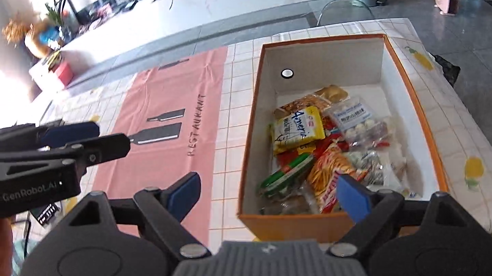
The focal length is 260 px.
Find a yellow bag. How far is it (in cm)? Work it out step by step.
Position in the image: (298, 129)
Edge pixels: (271, 137), (322, 120)
Apparent span = √((322 − 271)² + (137 − 120)²) = 54 px
Real span ≈ 8.2 cm
Distance from the camera = focal length × real span / apparent span = 260 × 8.2 / 54 = 39.5 cm
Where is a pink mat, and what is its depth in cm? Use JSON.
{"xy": [171, 132], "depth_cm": 50.5}
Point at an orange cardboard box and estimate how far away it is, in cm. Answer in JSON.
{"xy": [412, 95], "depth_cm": 30.3}
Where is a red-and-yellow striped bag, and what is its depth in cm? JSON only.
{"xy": [329, 173], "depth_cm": 30.5}
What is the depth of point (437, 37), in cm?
120.9
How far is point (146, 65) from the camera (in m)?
1.604
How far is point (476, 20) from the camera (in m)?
1.262
